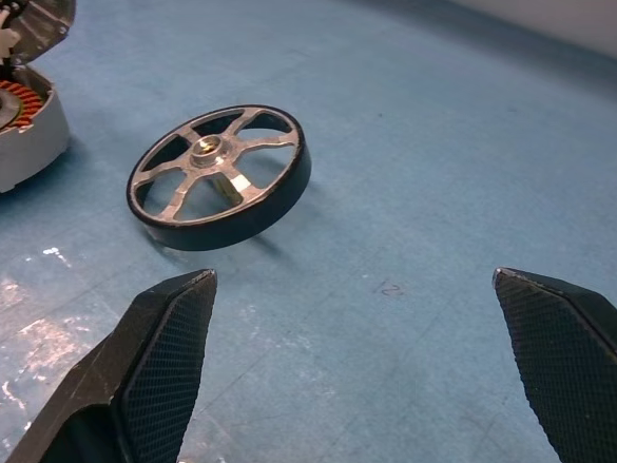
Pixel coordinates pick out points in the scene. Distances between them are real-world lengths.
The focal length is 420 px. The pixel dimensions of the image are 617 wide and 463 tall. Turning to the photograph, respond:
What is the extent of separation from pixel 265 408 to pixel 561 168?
0.23 meters

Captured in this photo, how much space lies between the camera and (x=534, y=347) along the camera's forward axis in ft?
0.28

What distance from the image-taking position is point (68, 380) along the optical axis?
63mm

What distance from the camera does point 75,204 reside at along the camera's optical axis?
0.661 feet

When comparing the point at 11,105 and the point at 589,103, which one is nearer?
the point at 11,105

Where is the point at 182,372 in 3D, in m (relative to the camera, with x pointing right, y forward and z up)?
(-0.024, 0.081, -0.028)

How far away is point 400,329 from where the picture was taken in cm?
16.4

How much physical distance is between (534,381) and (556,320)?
0.053 ft

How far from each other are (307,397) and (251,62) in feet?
0.87

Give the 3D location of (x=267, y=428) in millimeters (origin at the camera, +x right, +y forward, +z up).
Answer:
(-13, 134, -64)

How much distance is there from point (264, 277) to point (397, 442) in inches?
3.17

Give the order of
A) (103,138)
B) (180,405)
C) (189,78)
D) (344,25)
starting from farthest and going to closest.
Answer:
(344,25) > (189,78) > (103,138) > (180,405)

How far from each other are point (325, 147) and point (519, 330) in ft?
0.58

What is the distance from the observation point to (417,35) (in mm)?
388

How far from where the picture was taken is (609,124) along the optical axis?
0.30 meters

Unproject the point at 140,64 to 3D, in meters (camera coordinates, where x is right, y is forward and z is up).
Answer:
(-0.125, 0.307, 0.124)

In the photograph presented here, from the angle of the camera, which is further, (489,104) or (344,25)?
(344,25)

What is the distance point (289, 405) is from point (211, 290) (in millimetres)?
61

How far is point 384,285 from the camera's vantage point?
17.9 cm

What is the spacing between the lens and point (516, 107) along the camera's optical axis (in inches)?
12.00

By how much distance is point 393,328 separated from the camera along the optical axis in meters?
0.16

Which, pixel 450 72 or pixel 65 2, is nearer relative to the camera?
pixel 65 2

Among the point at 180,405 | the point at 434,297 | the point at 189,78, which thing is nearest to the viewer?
the point at 180,405
